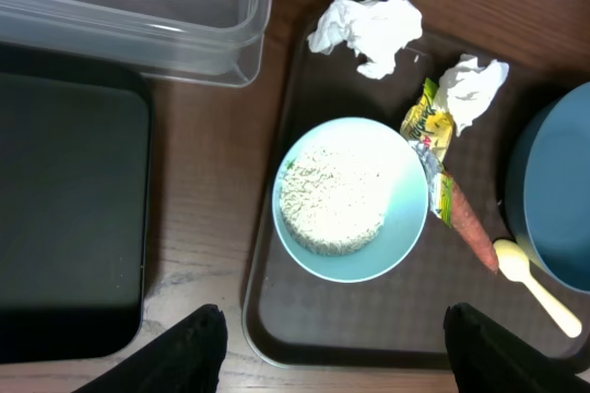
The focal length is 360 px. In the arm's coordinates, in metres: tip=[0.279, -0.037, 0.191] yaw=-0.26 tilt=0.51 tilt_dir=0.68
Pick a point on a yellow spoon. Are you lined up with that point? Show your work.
Yellow spoon: at (512, 260)
Going straight down, the gripper lands at: (251, 226)
Gap right in the picture ≈ 0.248 m
Gap up in the picture ≈ -0.038 m
Picture right, in the arm's axes = (cos(yaw), sin(yaw)) = (cos(-0.26), sin(-0.26)) = (0.966, -0.257)
Picture up, in the arm's axes = (-sin(yaw), cos(yaw)) = (0.257, 0.966)
Move = gap right · picture right + gap up · picture up = 0.248 · (0.966, -0.257) + (-0.038) · (0.257, 0.966) = (0.230, -0.100) m
Goal = tip + move = (0.279, -0.037) + (0.230, -0.100) = (0.509, -0.137) m
Length of the move = √(0.230² + (-0.100)²) = 0.251 m
Lined up (within 0.02 m)? 0.251 ≥ 0.02, so no
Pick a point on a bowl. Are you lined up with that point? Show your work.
Bowl: at (363, 265)
Going straight down, the gripper lands at: (251, 226)
Gap right in the picture ≈ 0.082 m
Gap up in the picture ≈ -0.029 m
Picture right, in the arm's axes = (cos(yaw), sin(yaw)) = (cos(-0.26), sin(-0.26)) = (0.966, -0.257)
Picture up, in the arm's axes = (-sin(yaw), cos(yaw)) = (0.257, 0.966)
Move = gap right · picture right + gap up · picture up = 0.082 · (0.966, -0.257) + (-0.029) · (0.257, 0.966) = (0.072, -0.049) m
Goal = tip + move = (0.279, -0.037) + (0.072, -0.049) = (0.351, -0.086) m
Length of the move = √(0.072² + (-0.049)²) = 0.087 m
Lined up (within 0.02 m)? 0.087 ≥ 0.02, so no
